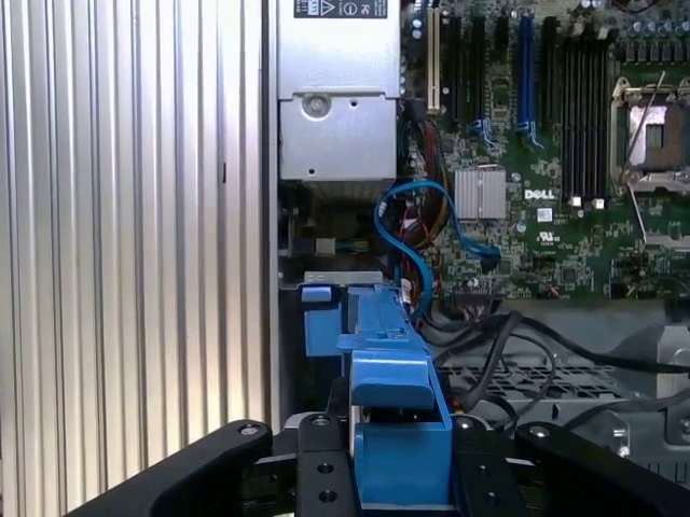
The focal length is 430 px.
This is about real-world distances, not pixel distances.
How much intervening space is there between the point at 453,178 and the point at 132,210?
0.288 meters

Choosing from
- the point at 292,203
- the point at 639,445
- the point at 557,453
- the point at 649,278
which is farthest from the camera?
the point at 649,278

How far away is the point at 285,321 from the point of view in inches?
9.74

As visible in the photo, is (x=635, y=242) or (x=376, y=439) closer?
(x=376, y=439)

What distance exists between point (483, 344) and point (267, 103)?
276 millimetres

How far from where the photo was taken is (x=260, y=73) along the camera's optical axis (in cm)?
38.7

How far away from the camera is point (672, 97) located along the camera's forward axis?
1.209 feet

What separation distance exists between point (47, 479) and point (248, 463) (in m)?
0.407

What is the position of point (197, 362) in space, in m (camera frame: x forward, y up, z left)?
(0.390, -0.090, 0.134)

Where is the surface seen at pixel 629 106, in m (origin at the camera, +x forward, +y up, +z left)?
(0.369, 0.138, -0.249)

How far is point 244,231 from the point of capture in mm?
390

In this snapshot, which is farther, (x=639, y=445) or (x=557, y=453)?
(x=639, y=445)

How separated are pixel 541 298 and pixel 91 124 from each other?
43.4 centimetres

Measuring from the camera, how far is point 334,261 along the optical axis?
0.309 metres

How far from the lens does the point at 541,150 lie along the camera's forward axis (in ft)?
1.218

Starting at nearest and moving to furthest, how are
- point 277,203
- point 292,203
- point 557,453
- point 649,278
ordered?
point 557,453 < point 277,203 < point 292,203 < point 649,278

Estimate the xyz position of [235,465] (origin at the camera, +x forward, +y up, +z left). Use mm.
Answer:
(99, -47, 25)

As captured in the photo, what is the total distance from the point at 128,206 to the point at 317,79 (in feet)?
0.804

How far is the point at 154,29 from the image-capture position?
1.252ft

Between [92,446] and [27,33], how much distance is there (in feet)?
1.247

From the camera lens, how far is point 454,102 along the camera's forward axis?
36.8cm

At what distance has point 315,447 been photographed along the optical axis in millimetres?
103

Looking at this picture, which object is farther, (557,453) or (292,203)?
(292,203)
